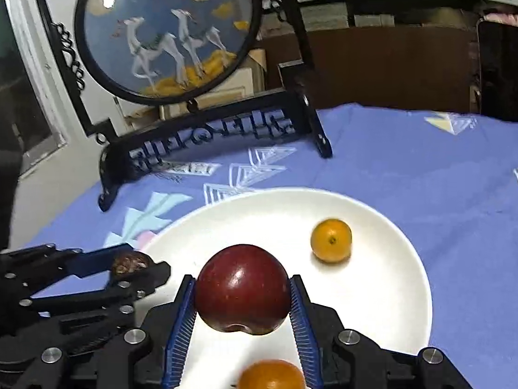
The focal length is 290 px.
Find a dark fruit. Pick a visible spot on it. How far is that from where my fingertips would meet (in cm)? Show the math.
Where the fingertips would meet: at (245, 289), depth ≈ 12.9 cm
Dark fruit: at (242, 291), depth ≈ 9.9 cm
Forward = object depth - fingertip depth = 9.9 - 12.9 = -3.0 cm
Right of the fingertips ≈ -0.1 cm
Down from the fingertips ≈ -0.8 cm
Straight-line distance = √(forward² + right² + down²) = √((-3.0)² + (-0.1)² + (-0.8)²) = 3.1 cm
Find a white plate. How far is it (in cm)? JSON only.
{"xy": [380, 293], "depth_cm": 19.2}
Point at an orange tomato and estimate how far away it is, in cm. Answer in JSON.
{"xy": [271, 388], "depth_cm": 13.3}
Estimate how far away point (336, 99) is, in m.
1.03
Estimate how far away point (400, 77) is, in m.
0.84
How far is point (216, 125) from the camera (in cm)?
45.4
